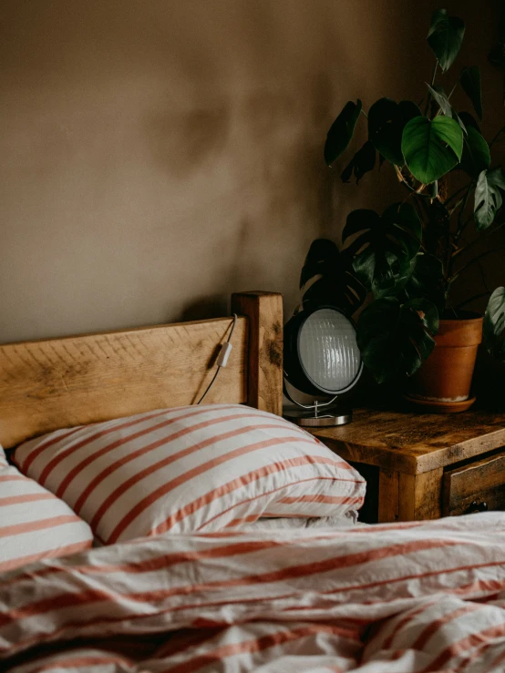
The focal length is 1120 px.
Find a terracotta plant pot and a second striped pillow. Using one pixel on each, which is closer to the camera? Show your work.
Terracotta plant pot: at (448, 367), depth ≈ 250.2 cm
Second striped pillow: at (189, 470), depth ≈ 187.0 cm
Comparison: 187.0 < 250.2
Closer to the camera: second striped pillow
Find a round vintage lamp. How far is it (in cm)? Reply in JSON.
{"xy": [321, 364], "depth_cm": 237.2}
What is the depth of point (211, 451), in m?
1.916
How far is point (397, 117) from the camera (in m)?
2.332
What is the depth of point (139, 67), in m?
2.195
